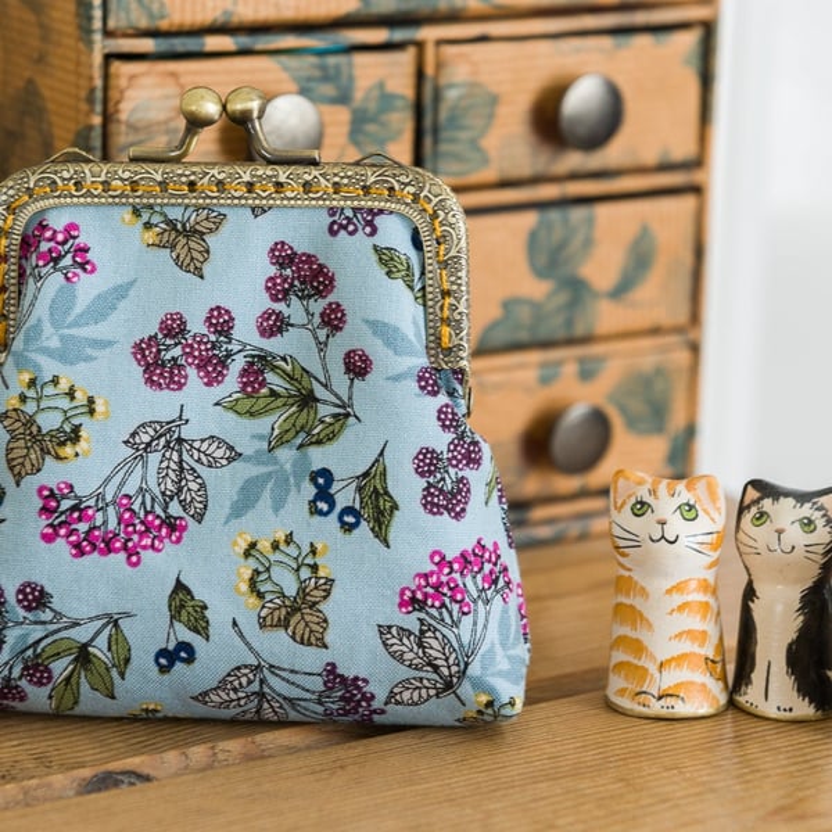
real distance the cat figurine located at (667, 598) to the drawer front located at (325, 79) - 6.8 inches
the drawer front located at (325, 79) depth (from camera) - 24.7 inches
the cat figurine located at (667, 598) depth value - 21.5 inches
